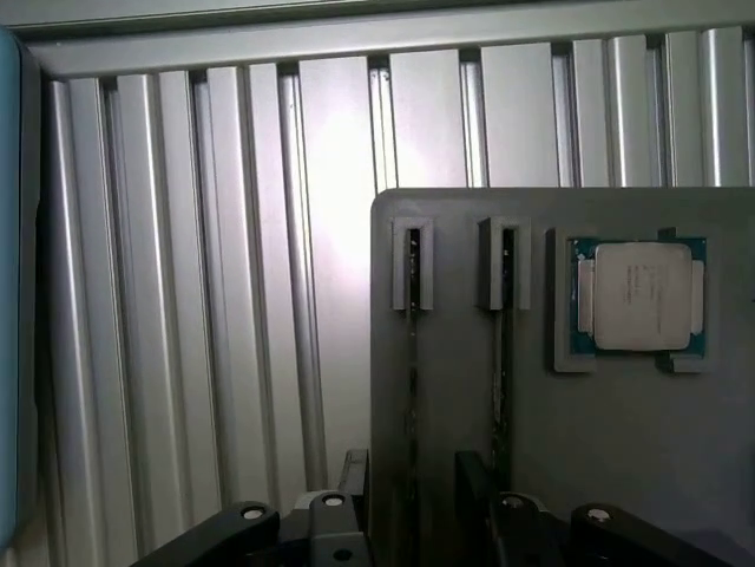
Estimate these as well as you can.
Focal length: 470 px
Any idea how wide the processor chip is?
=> 3.9 cm
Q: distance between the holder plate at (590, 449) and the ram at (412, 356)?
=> 8.6 cm
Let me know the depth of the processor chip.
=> 17.9 cm
